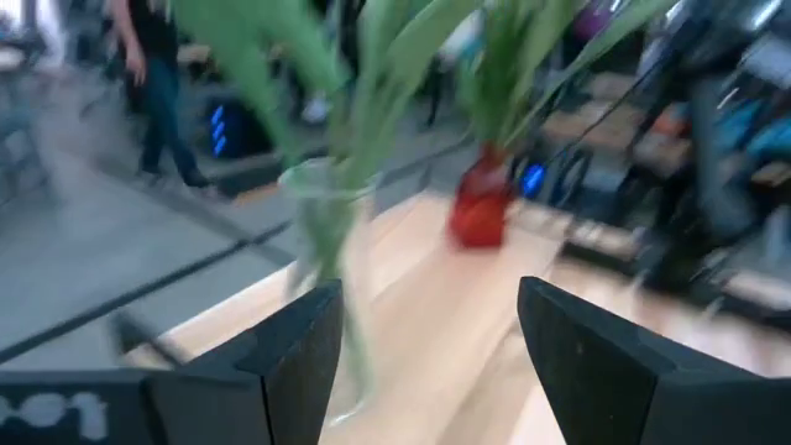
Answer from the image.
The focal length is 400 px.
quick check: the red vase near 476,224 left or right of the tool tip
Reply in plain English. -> In this image, the red vase near 476,224 sits on the gripper's right.
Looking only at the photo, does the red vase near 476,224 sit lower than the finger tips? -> No.
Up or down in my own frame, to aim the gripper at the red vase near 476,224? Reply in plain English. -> To aim directly at the red vase near 476,224, the end effector must shift, in its own frame, down.
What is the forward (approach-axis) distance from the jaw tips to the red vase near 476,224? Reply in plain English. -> In the pointing direction, the distance still to close between the jaws and the red vase near 476,224 is 0.304 metres.
